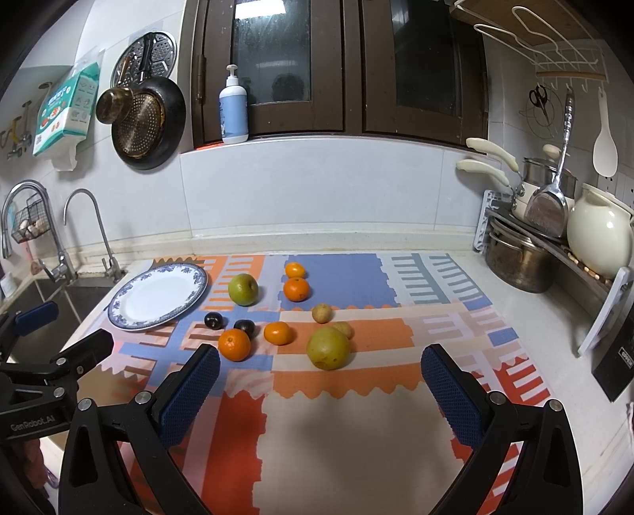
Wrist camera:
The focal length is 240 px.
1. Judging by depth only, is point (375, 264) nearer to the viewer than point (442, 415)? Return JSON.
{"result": false}
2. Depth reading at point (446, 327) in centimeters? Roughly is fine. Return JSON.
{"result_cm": 32}
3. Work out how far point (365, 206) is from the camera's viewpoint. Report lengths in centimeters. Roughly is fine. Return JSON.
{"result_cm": 52}
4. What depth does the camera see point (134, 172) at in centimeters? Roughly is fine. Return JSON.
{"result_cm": 43}
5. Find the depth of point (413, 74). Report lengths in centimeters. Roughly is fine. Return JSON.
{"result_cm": 41}
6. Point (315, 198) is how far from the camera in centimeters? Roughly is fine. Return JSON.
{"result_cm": 50}
